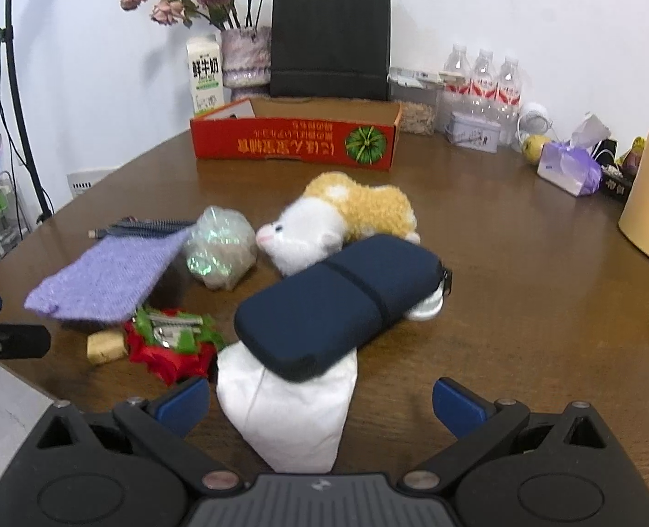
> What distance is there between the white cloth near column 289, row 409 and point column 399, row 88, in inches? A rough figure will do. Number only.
27
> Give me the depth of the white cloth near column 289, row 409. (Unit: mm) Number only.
167
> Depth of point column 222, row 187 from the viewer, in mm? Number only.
437
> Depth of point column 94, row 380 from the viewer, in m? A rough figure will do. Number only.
0.19
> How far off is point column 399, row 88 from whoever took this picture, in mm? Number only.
649
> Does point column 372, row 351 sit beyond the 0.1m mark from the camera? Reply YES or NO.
YES
